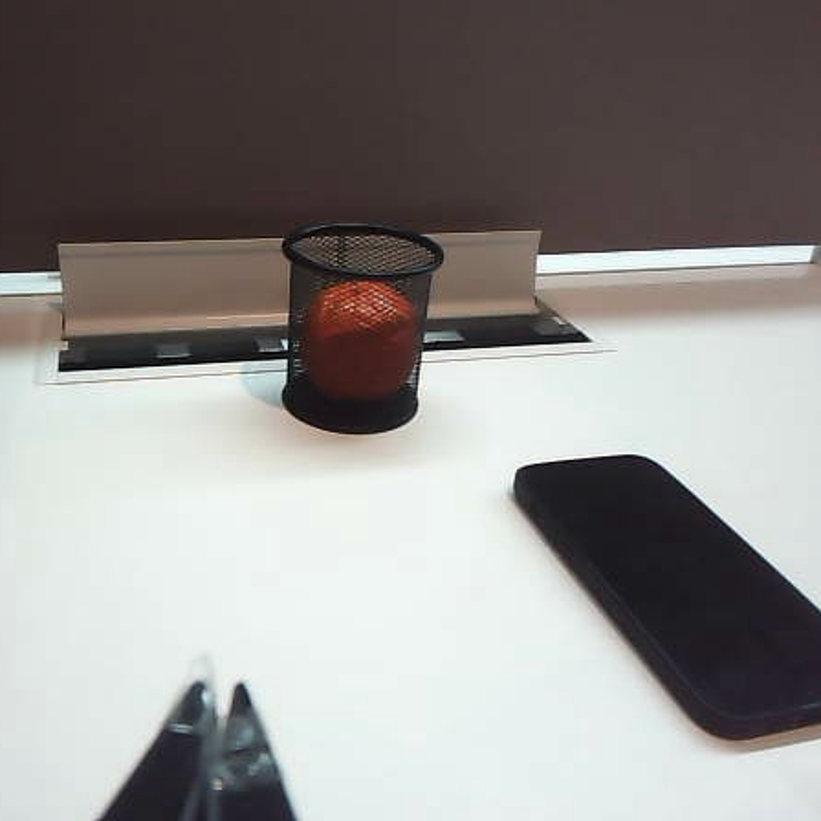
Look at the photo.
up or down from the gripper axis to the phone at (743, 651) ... down
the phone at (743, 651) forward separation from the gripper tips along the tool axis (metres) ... 0.165
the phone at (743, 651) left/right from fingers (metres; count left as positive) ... -0.177
